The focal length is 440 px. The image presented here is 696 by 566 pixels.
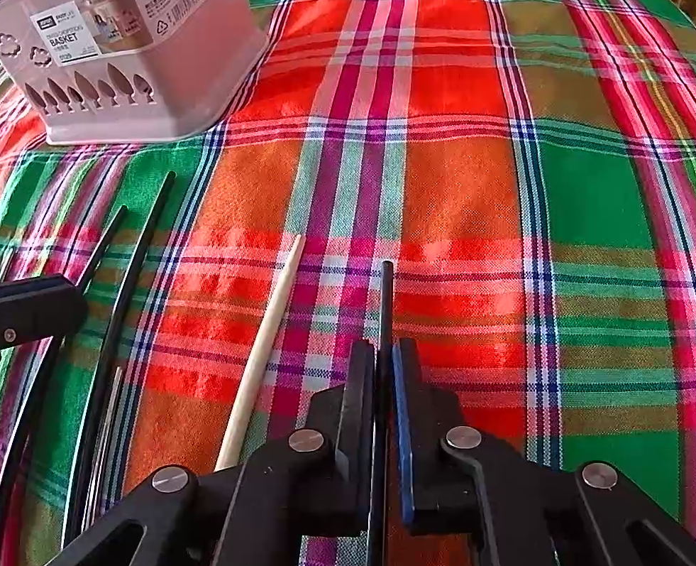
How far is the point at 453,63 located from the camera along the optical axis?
189 millimetres

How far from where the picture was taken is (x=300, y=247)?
6.06 inches

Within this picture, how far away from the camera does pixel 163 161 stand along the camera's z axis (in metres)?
0.193

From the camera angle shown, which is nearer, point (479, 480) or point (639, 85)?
point (479, 480)

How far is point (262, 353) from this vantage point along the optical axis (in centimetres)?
13.8

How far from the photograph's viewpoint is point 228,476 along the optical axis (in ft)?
0.254

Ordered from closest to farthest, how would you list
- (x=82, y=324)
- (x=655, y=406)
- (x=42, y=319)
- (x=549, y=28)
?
1. (x=655, y=406)
2. (x=42, y=319)
3. (x=82, y=324)
4. (x=549, y=28)

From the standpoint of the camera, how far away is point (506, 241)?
0.459ft

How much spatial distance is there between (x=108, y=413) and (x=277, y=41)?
21.4 cm

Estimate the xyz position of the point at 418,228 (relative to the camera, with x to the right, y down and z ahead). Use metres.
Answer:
(0.024, -0.019, 0.149)

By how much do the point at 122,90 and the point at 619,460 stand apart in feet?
0.847

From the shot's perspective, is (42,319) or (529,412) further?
(42,319)

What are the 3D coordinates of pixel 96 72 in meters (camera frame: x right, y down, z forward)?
(-0.128, -0.100, 0.172)

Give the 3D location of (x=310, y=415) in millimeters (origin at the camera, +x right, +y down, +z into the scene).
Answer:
(-8, 29, 91)

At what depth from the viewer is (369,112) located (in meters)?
0.180

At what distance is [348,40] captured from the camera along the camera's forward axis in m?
0.214

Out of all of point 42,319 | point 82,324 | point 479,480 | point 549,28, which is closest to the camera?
point 479,480

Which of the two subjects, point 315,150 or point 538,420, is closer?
point 538,420

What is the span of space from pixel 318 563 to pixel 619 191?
163mm

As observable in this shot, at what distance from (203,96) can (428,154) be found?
0.116 metres

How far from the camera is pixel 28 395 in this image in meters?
0.146

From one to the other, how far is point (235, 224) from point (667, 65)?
235 mm

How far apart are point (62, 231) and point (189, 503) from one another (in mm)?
174
